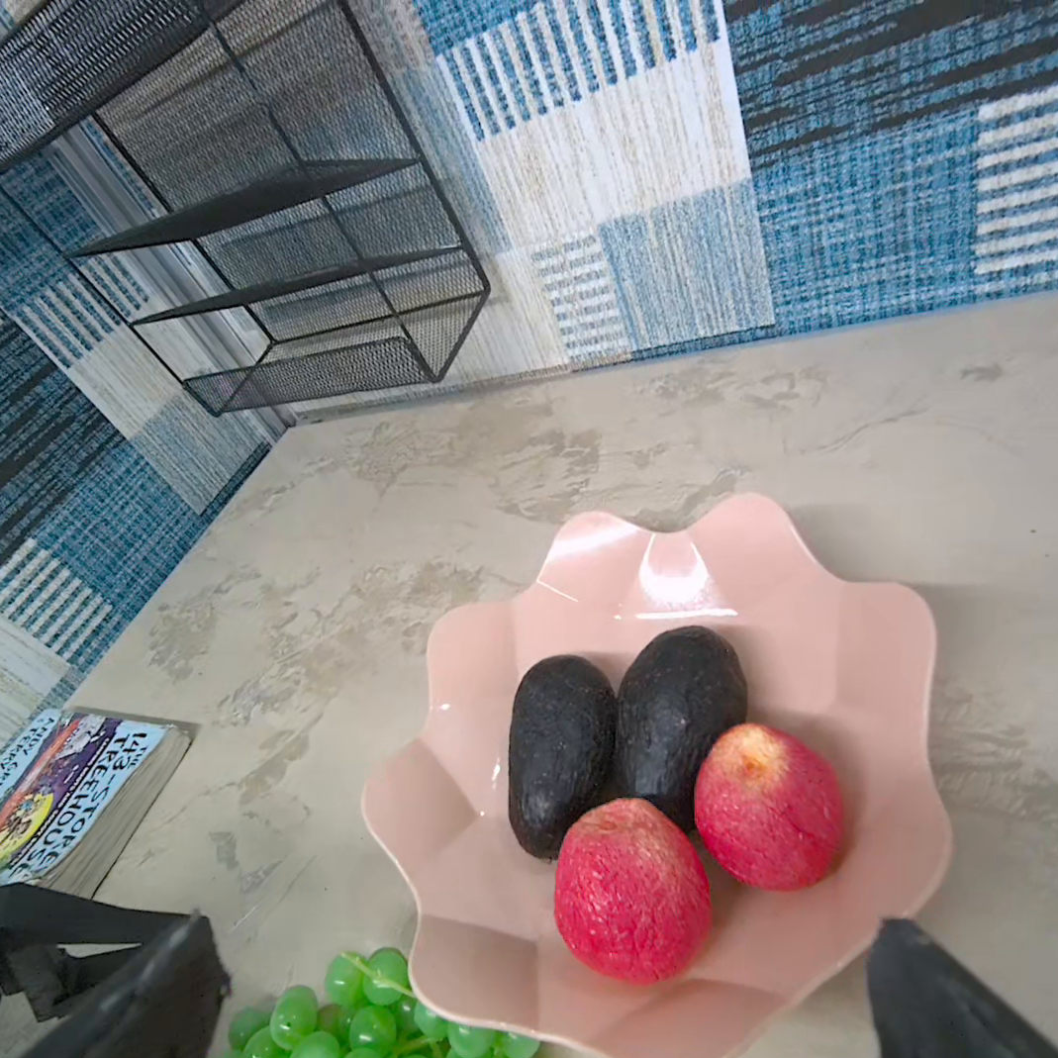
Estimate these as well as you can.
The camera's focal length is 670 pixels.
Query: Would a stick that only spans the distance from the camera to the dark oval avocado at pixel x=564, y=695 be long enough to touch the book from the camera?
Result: No.
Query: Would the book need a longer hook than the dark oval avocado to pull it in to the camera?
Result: Yes.
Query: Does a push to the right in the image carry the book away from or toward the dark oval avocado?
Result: Toward.
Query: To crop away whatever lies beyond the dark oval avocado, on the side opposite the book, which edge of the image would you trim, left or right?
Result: Right.
